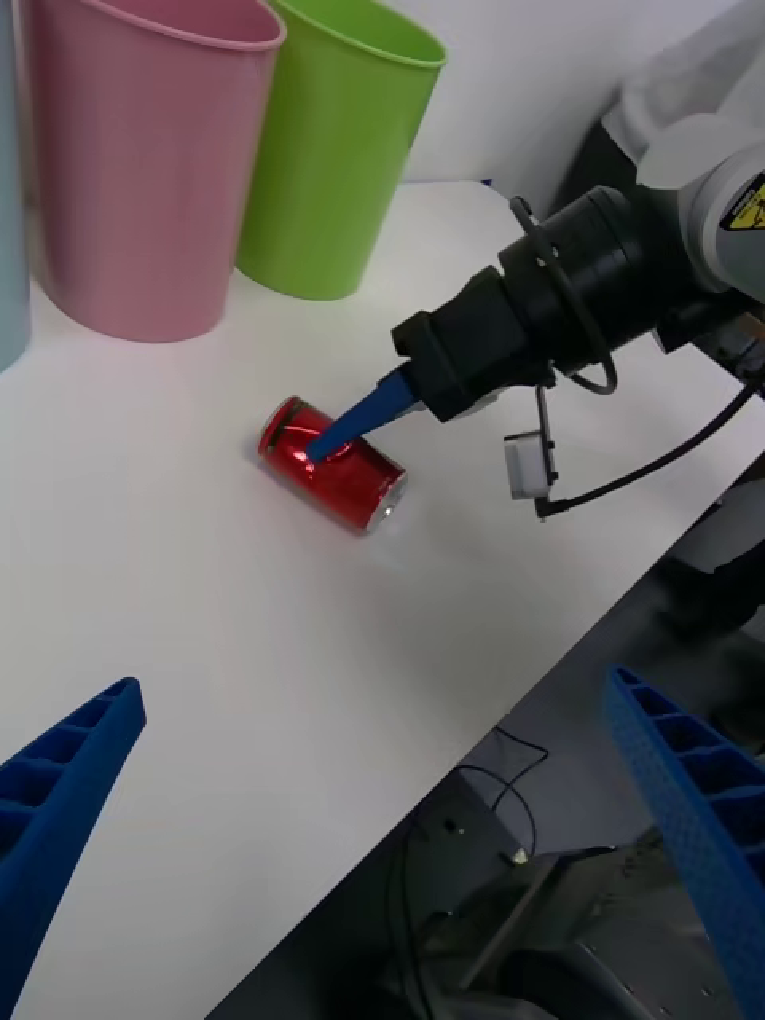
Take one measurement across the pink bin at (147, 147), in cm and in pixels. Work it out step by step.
Real size ≈ 14.5 cm
Edge pixels: (39, 170), (251, 170)
Apparent size = 251 − 39 = 212 px
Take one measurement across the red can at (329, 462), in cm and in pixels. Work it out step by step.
Real size ≈ 10.7 cm
Edge pixels: (270, 421), (392, 507)
Apparent size = √((392 − 270)² + (507 − 421)²) = 149 px
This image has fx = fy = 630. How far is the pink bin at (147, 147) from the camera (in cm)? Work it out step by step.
Depth = focal length × real size ÷ apparent size = 630 × 14.5 ÷ 212 = 43.1 cm
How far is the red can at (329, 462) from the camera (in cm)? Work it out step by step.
Depth = focal length × real size ÷ apparent size = 630 × 10.7 ÷ 149 = 45.2 cm
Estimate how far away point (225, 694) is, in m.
0.356
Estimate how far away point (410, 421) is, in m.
0.569
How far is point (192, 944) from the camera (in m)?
0.277
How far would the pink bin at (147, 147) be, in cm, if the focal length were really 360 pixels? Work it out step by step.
Depth = focal length × real size ÷ apparent size = 360 × 14.5 ÷ 212 = 24.6 cm
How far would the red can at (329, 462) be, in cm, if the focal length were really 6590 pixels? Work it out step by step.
Depth = focal length × real size ÷ apparent size = 6590 × 10.7 ÷ 149 = 473.2 cm
